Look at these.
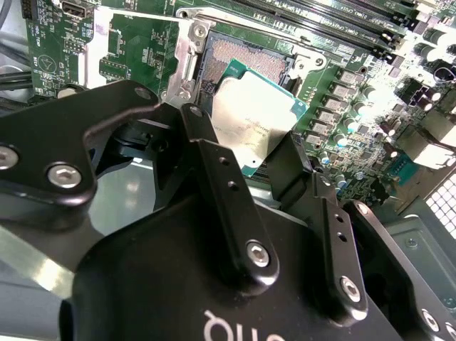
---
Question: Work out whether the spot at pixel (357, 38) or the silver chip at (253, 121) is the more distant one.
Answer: spot at pixel (357, 38)

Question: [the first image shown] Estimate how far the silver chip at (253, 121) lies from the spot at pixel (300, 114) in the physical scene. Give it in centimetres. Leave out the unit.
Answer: 2.5

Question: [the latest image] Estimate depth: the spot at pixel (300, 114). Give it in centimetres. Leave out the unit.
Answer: 15.0

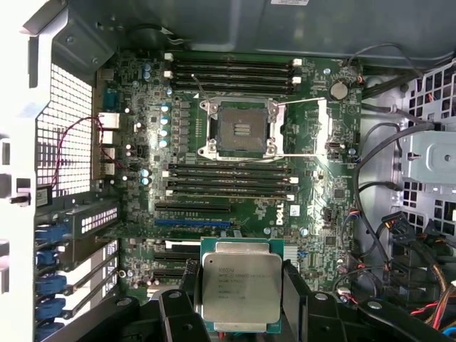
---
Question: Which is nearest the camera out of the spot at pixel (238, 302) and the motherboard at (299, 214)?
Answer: spot at pixel (238, 302)

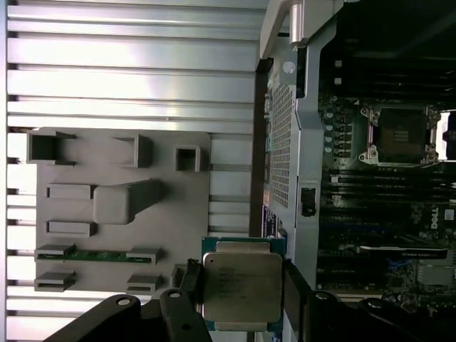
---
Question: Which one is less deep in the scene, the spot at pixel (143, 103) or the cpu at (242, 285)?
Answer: cpu at (242, 285)

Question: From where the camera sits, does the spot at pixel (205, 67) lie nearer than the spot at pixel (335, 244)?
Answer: No

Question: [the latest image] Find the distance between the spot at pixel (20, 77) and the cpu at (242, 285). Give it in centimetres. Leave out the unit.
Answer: 38.5

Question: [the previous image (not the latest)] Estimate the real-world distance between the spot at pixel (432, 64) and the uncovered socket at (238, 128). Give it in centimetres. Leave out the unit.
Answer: 24.7

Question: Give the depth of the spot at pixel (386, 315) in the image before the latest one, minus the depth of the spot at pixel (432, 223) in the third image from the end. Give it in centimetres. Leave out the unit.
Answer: -11.3

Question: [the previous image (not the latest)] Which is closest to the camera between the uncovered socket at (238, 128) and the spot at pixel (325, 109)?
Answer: spot at pixel (325, 109)

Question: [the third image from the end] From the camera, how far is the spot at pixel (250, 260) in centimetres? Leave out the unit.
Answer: 6.4

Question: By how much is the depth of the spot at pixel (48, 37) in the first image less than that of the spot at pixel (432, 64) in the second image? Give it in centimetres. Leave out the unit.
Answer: 15.3

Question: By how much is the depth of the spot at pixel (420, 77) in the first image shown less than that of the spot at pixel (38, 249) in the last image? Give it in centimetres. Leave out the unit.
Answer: 13.8

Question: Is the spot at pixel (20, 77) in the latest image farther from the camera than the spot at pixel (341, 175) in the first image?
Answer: Yes

